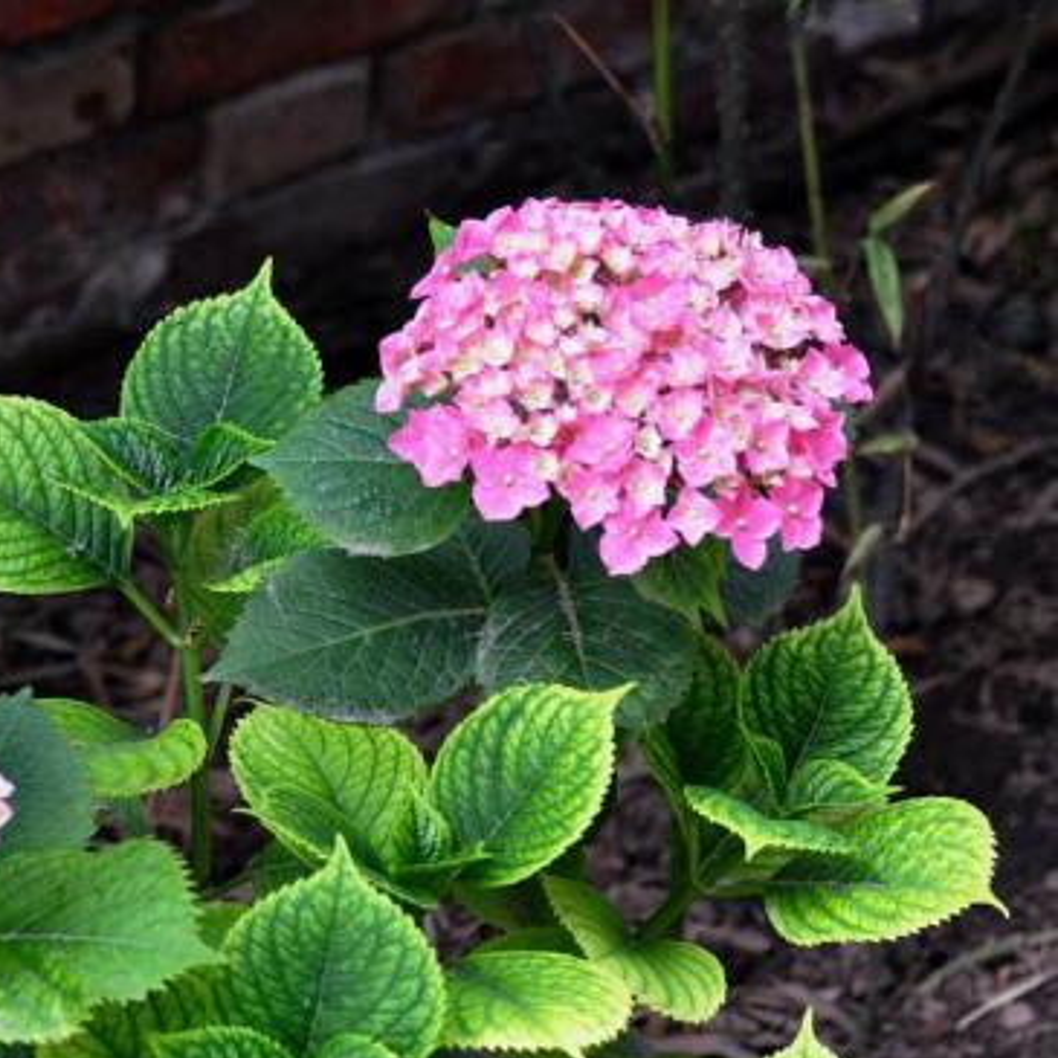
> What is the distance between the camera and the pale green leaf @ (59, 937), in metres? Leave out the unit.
1.35
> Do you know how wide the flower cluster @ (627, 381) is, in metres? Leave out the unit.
0.15
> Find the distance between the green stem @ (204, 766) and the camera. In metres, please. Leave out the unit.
1.54
